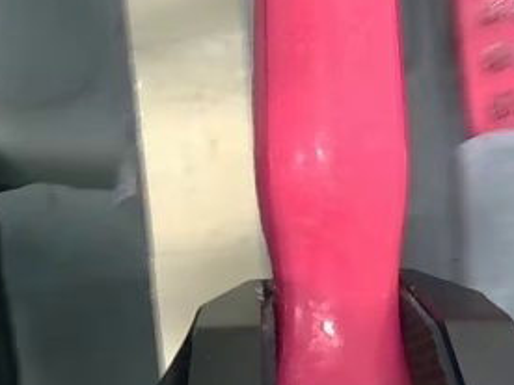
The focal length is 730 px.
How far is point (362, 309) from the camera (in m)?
0.084
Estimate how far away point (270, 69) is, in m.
0.094
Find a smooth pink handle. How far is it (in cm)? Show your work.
Pixel: (332, 121)
Endpoints: (256, 114), (405, 109)
Span in the image = √((405 - 256)² + (114 - 109)²) = 149 px
Real span ≈ 1.9 cm
Distance from the camera = focal length · real span / span in the image = 730 · 1.9 / 149 = 9.3 cm
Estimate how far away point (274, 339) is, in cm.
8.1
